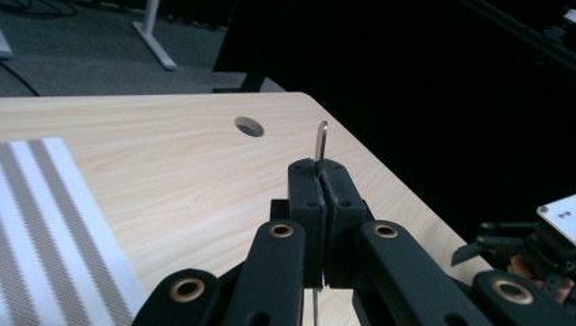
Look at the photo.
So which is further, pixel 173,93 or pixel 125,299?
Pixel 173,93.
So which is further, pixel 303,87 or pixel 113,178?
Pixel 303,87.
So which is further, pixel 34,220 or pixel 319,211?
Pixel 34,220.
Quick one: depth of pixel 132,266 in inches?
Roughly 9.3 in.
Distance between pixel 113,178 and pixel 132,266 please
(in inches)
Roughly 3.8 in.
